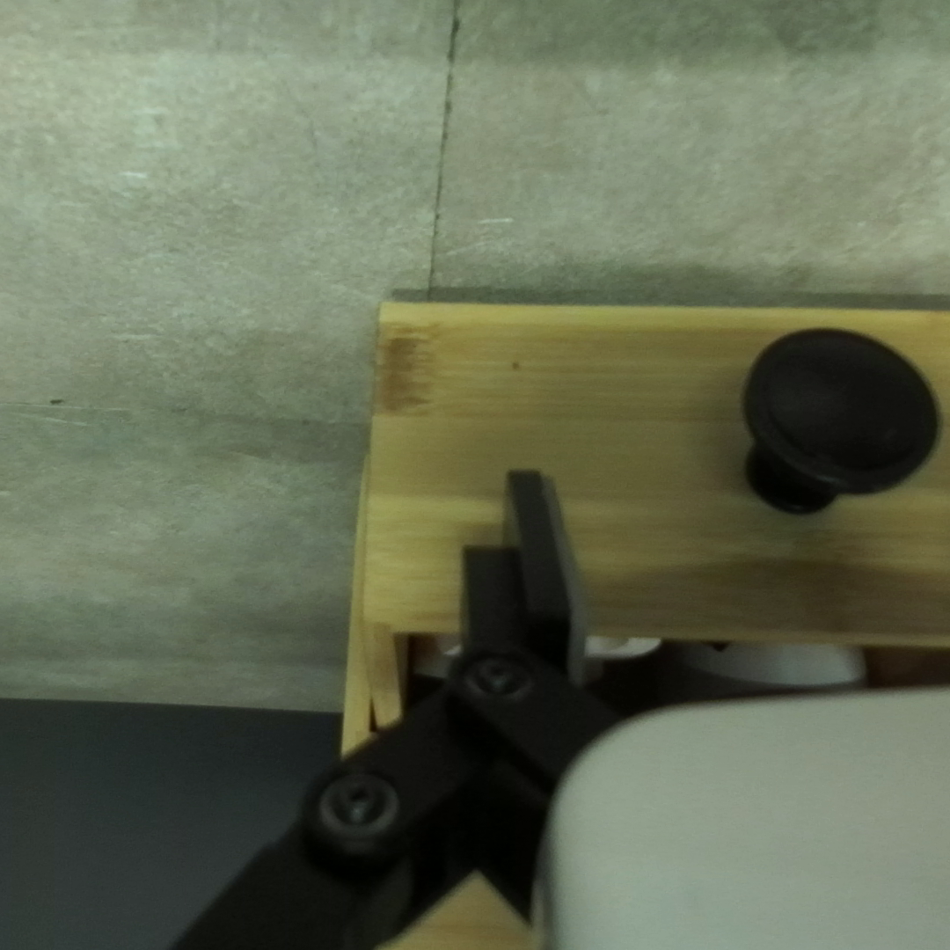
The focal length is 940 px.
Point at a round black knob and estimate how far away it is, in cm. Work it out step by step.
Location: (842, 413)
Opposite edges: (746, 424), (938, 414)
Size in the image = √((938 - 746)² + (424 - 414)²) = 192 px
True size ≈ 3.3 cm
Distance = focal length · true size / size in the image = 940 · 3.3 / 192 = 16.2 cm
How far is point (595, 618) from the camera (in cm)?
16.9
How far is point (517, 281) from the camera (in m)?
0.199
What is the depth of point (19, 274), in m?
0.203
